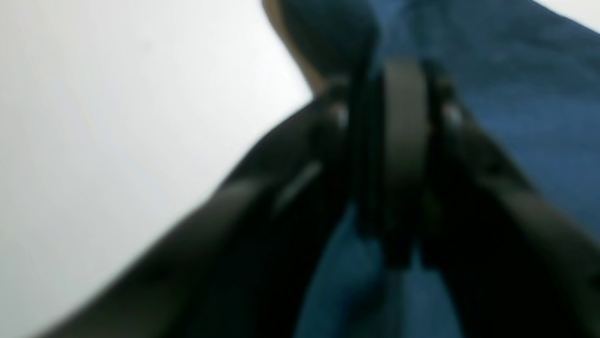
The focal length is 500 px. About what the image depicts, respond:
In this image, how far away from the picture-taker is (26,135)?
105mm

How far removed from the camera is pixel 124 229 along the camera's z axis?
0.347 ft

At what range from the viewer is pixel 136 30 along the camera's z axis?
0.369ft

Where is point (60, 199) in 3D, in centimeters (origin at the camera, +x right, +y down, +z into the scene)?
(-4.5, 0.6, 10.4)

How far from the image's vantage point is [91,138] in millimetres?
107

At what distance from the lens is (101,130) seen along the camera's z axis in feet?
0.353

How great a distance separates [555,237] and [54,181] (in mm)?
91

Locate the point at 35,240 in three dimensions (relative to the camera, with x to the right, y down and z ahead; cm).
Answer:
(-4.8, 1.3, 10.2)

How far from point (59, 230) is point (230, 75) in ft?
0.149

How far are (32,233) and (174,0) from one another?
0.183 ft

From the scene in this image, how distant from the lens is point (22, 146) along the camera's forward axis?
4.11 inches

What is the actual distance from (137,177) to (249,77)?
0.032 m

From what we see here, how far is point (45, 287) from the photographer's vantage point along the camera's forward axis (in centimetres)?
10.2

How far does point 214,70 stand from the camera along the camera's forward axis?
4.51 inches

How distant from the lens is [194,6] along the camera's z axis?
0.116m

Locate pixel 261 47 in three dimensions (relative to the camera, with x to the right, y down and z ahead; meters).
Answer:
(-0.009, -0.029, 0.118)
